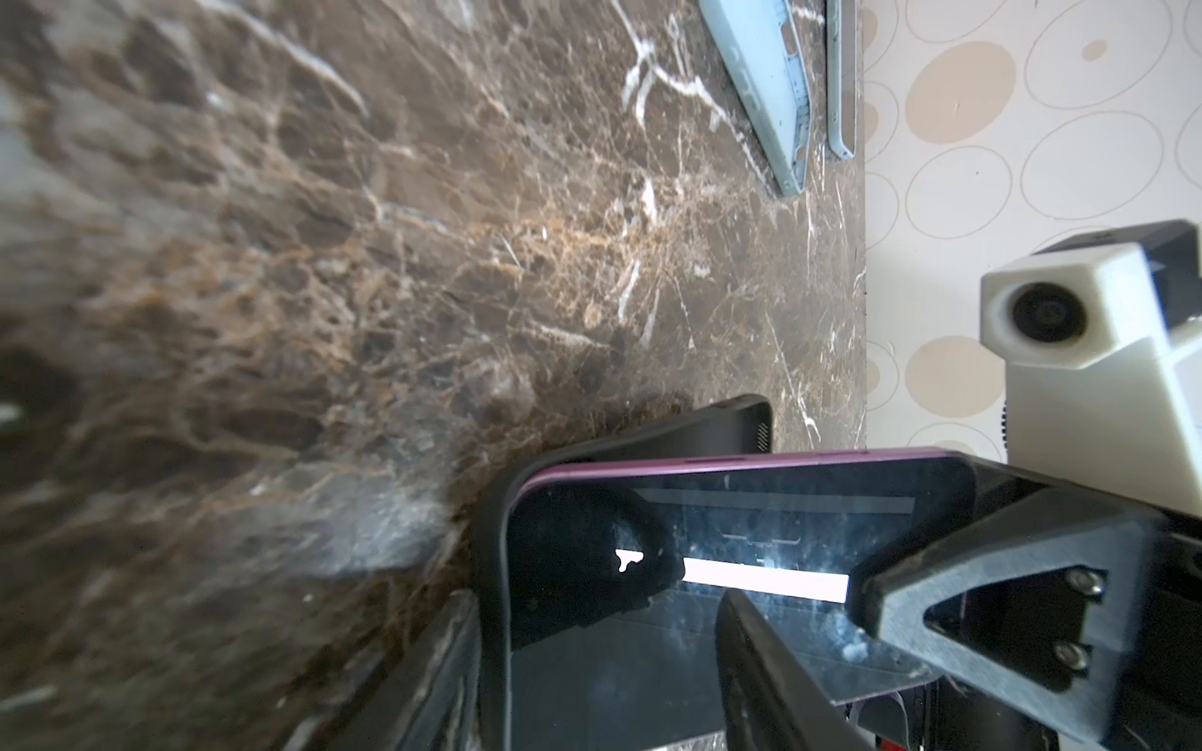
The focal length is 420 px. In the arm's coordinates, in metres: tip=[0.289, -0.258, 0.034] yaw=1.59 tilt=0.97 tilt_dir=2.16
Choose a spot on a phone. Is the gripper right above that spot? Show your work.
Phone: pixel (631, 541)
Going straight down, the gripper lands at: (570, 608)
Error right in the image: about 0.013 m
Error up in the image: about 0.013 m
Image right, in the arm's axes = (cos(yaw), sin(yaw)) = (cos(1.59), sin(1.59)) = (-0.019, 1.000)
Image up, in the arm's axes = (-sin(yaw), cos(yaw)) = (-1.000, -0.019)
Move = error right * image right + error up * image up = 0.013 * (-0.019, 1.000) + 0.013 * (-1.000, -0.019) = (-0.013, 0.013) m
Target = tip + move = (0.289, -0.258) + (-0.013, 0.013) = (0.276, -0.245) m
Distance to move = sqrt((-0.013)^2 + 0.013^2) = 0.018 m
Lined up (within 0.02 m)? 0.018 < 0.02, so yes
